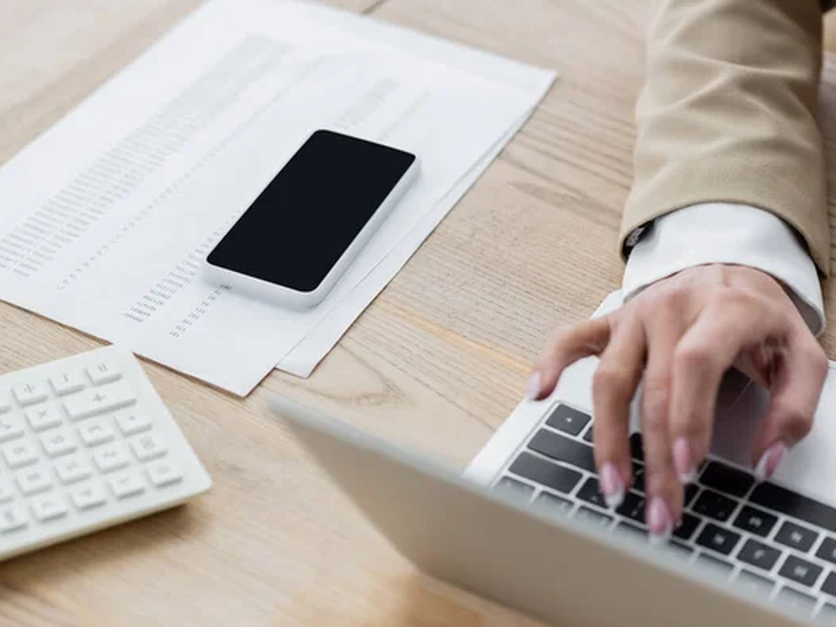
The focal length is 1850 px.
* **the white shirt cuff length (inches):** 3.7
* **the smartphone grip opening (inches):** 2.4
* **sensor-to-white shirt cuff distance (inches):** 37.6
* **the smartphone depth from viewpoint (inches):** 39.7
